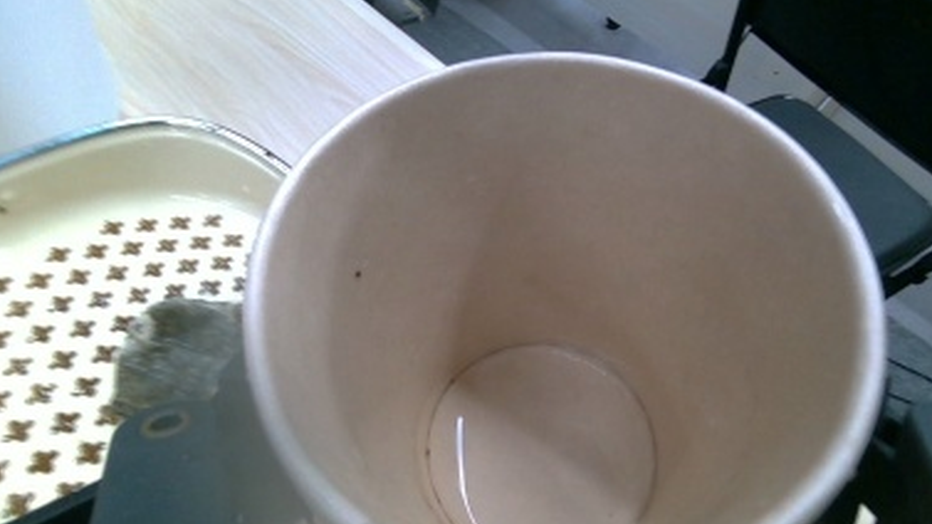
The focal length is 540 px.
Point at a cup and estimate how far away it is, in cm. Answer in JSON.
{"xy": [567, 322], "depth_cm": 16.0}
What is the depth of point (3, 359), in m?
0.16
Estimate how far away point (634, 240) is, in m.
0.12
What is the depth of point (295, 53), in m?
0.44
